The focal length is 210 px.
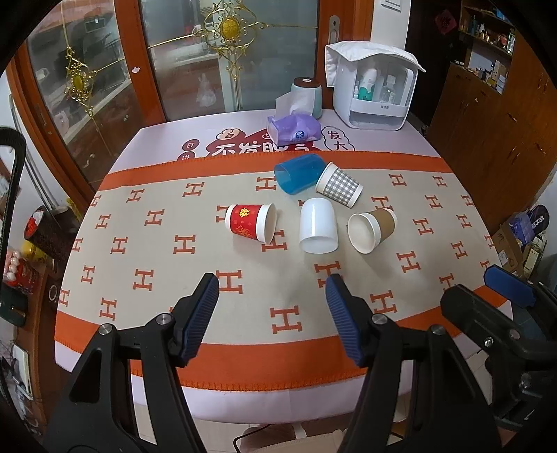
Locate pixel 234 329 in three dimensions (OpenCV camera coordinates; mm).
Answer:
(-63, 177, 310)

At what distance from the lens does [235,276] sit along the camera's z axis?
14.44 inches

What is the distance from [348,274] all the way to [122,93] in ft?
3.625

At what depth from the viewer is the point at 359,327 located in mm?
74

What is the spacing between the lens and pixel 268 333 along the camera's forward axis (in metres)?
0.307

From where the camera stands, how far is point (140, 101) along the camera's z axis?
0.637 metres

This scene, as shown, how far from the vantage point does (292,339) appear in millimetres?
300

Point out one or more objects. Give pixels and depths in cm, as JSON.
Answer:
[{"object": "brown paper cup", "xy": [371, 227], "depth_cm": 34.0}, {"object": "teal canister", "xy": [308, 94], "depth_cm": 52.2}, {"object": "grey checked cup", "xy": [338, 190], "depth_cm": 42.2}, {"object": "red cup", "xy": [251, 223], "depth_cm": 36.4}, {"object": "white cup", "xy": [319, 227], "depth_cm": 35.6}, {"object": "purple tissue pack", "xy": [294, 127], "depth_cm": 56.3}]

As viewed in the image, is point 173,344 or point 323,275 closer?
point 173,344

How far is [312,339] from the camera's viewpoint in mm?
299

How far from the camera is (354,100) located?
56.5 centimetres

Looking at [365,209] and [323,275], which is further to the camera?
[365,209]

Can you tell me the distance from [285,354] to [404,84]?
81.7cm

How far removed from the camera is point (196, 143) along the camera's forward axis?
62.0cm

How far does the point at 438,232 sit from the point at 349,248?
256mm

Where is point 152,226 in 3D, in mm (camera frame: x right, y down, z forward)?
(-273, 16, 430)

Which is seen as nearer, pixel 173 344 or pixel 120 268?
pixel 173 344

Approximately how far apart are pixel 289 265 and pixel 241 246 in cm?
9.8
